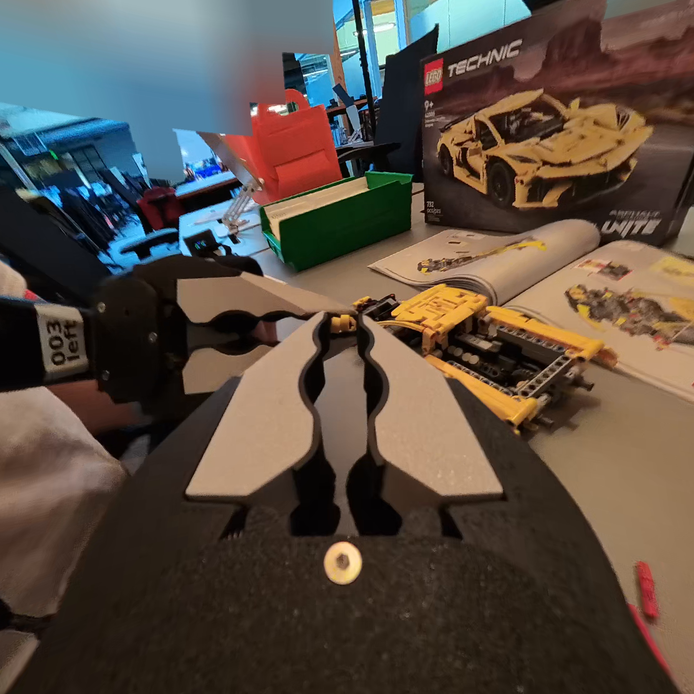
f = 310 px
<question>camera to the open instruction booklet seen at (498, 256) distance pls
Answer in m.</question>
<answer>About 0.377 m from the camera.</answer>
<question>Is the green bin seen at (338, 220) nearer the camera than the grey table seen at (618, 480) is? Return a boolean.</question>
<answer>False</answer>
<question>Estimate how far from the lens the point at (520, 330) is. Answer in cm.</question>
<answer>Close to 25.9 cm.</answer>
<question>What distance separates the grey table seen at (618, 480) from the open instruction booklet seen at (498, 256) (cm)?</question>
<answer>approx 26.8 cm</answer>
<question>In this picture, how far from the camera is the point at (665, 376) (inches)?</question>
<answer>Approximately 9.4 in.</answer>
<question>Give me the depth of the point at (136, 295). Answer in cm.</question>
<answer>Maybe 17.7 cm.</answer>
